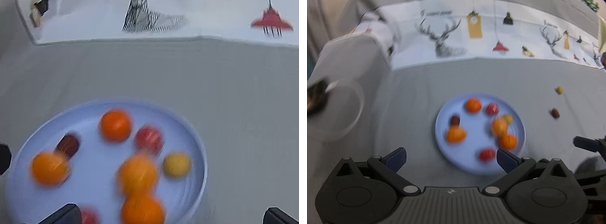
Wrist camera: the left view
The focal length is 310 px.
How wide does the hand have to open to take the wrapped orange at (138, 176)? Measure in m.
0.04 meters
